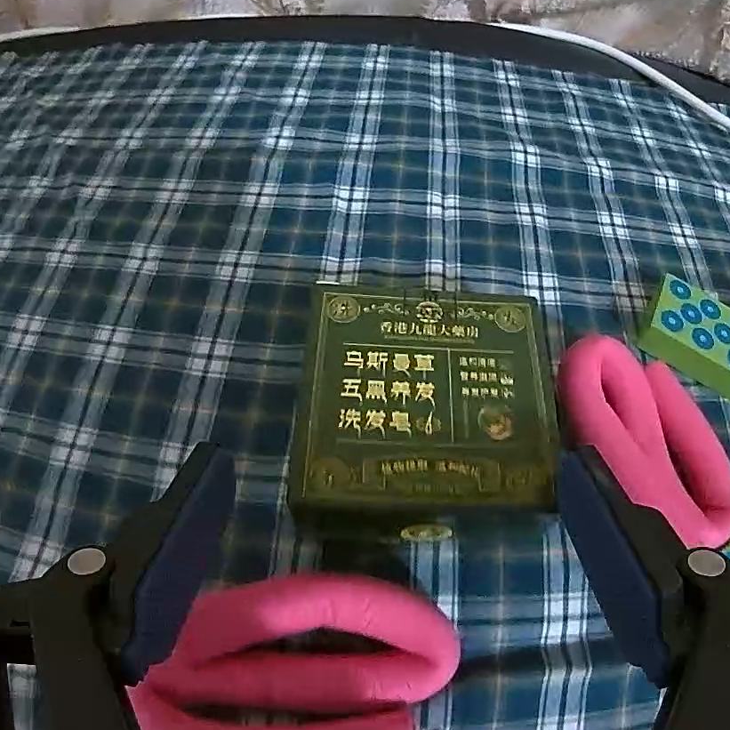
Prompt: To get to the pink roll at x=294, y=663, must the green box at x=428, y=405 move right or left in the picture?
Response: Left.

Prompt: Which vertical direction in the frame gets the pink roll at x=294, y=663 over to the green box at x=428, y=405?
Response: Up.

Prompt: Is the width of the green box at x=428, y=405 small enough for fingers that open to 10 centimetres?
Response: Yes.

